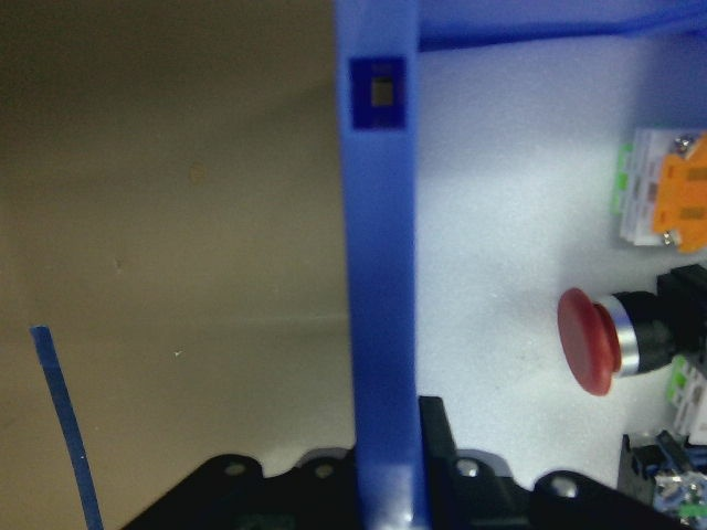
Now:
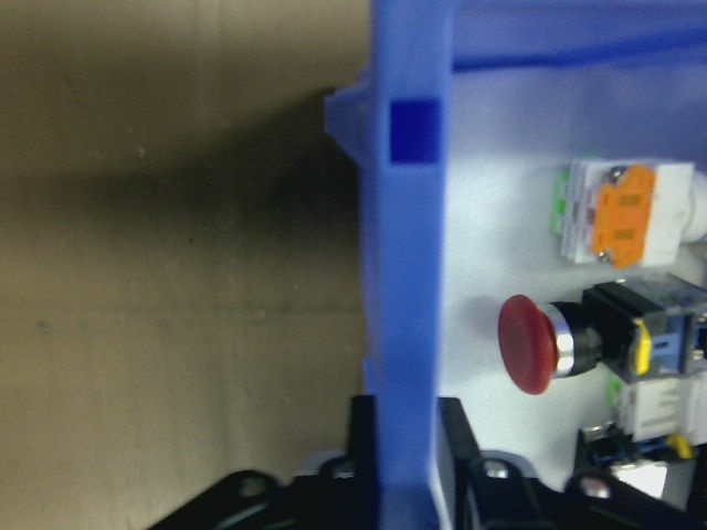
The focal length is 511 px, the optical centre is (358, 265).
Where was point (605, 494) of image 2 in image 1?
on the gripper
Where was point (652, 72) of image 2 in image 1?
out of view
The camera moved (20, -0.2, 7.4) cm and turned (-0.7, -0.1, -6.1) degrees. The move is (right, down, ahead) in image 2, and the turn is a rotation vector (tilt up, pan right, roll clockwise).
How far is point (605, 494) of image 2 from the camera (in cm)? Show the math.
Match in image 1: it moves with the camera, so can't triangulate
Estimated depth ≈ 10.3 cm
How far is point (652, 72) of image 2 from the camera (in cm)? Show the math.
Match in image 1: out of view, so can't triangulate
Estimated depth ≈ 21.7 cm
